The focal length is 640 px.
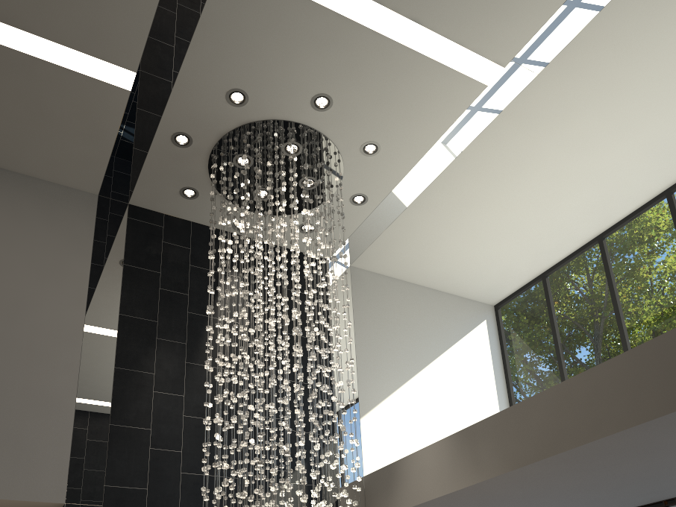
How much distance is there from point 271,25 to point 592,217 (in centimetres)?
413

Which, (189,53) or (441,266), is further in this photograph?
(441,266)

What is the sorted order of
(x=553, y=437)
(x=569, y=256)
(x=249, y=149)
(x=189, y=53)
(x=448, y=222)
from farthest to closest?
(x=569, y=256) > (x=448, y=222) > (x=249, y=149) > (x=189, y=53) > (x=553, y=437)

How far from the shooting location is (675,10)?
213 inches

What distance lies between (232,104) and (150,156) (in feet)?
3.35

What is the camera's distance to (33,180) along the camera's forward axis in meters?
6.46

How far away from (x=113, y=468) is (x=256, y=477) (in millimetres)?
1507

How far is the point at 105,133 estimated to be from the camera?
20.0 feet

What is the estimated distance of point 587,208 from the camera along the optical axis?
24.0 feet

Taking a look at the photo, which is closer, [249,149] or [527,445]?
[527,445]

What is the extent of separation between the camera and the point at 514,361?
833cm

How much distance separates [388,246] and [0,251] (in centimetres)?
404

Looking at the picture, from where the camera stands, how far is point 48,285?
5.94m

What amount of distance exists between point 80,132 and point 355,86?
2445 millimetres

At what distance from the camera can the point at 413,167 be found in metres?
6.65

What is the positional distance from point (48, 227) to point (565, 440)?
4964mm

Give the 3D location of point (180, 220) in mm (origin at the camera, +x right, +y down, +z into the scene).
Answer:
(-1674, -332, 7078)

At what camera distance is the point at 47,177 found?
6.49m

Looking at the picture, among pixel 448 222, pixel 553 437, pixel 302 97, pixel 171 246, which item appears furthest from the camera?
pixel 448 222

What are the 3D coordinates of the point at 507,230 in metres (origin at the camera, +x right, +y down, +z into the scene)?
(1.91, -0.23, 7.57)

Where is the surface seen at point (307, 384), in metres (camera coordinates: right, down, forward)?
(-0.33, 1.38, 6.76)

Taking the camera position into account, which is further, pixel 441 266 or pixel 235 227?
pixel 441 266

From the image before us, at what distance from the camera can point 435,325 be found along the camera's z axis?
8.20 metres
